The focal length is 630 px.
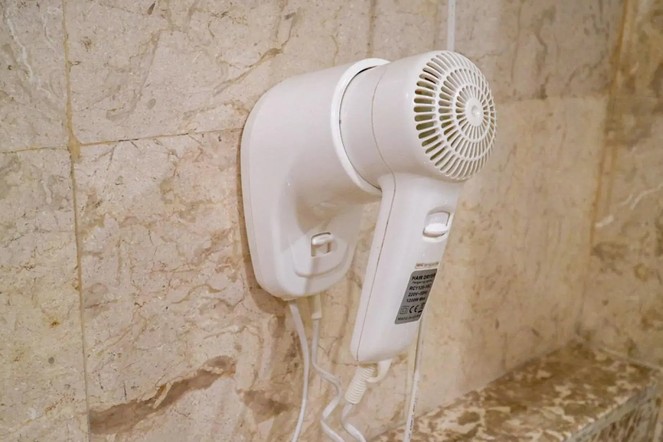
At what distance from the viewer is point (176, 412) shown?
58cm

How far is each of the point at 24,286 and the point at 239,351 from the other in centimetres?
21

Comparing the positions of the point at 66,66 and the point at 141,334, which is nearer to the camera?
the point at 66,66

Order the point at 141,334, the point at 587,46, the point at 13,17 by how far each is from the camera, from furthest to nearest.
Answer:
the point at 587,46, the point at 141,334, the point at 13,17

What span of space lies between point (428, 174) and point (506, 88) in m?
0.40

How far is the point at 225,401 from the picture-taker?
2.00 ft

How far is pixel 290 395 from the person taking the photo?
0.66 metres

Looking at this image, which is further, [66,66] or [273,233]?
[273,233]

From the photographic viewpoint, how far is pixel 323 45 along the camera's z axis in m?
0.60

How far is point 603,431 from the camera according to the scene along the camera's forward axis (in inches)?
34.7

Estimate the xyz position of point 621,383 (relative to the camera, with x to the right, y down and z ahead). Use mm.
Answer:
(437, 245, 946)

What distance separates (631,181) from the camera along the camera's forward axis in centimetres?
97

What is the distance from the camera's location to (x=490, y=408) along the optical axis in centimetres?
87

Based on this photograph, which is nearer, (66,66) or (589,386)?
(66,66)

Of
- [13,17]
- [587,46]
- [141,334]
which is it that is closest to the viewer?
[13,17]

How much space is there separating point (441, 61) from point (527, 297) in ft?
1.94

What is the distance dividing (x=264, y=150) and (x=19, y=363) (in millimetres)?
252

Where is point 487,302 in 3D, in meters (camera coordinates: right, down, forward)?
(0.22, 0.11, 0.88)

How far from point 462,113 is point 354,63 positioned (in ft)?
0.33

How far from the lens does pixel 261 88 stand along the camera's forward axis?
57 cm

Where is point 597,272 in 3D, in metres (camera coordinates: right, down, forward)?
(0.43, 0.08, 1.03)

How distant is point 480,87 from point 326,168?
5.1 inches

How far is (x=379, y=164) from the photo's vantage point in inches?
18.4
